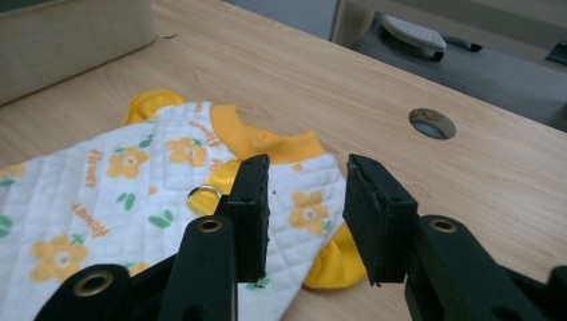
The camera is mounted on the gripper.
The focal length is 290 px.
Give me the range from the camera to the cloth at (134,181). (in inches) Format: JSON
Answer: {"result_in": 8}
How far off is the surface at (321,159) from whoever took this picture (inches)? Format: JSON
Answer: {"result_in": 8}
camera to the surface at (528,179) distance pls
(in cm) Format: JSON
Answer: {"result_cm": 26}
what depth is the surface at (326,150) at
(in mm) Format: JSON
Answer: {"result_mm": 263}
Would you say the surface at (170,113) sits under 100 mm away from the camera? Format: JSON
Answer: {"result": false}
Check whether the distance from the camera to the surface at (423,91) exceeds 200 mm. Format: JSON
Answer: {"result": true}
